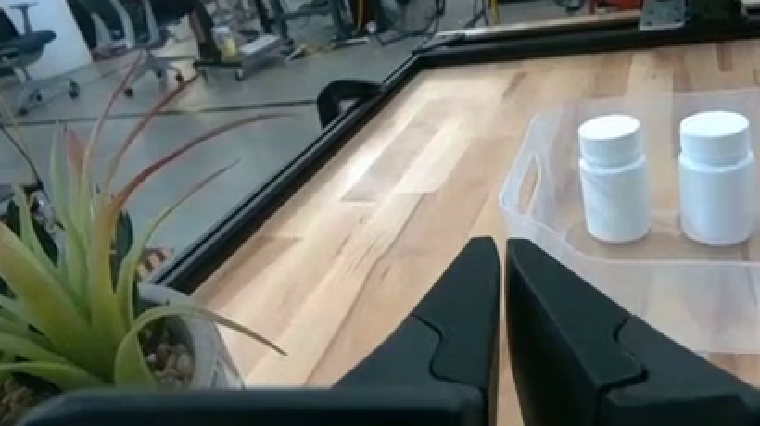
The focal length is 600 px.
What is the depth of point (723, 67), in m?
0.577
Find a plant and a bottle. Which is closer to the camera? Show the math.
Plant: at (60, 326), depth ~ 13.7 cm
Bottle: at (714, 132), depth ~ 31.9 cm
Depths: 13.7 < 31.9
Answer: plant
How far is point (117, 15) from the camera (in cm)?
379.7
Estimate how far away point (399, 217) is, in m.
0.445
